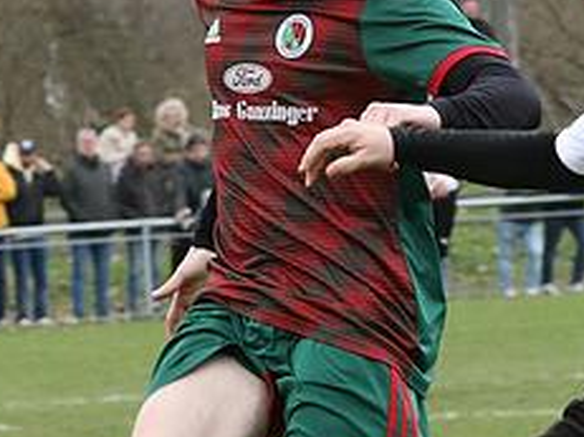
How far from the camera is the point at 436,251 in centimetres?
591

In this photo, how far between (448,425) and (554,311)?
31.7ft

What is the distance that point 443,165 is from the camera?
5.33 m

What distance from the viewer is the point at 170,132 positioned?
26.8m

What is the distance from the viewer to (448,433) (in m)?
14.0

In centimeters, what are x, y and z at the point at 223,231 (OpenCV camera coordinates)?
(-14, 3, 594)

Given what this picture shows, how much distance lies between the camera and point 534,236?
91.2 feet

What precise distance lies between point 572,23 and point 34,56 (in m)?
9.05

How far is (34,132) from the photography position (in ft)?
145

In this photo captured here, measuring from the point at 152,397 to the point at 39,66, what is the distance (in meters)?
38.3

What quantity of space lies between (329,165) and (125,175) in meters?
21.7

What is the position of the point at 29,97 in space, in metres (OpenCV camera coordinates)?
(-3.99, -1.84, 43.98)

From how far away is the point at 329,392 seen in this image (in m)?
5.63

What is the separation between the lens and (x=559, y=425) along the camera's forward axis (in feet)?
16.8

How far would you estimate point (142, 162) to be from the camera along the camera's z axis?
87.9ft

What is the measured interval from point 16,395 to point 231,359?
488 inches

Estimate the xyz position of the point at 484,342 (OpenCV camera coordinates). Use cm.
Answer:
(139, 90, 2077)
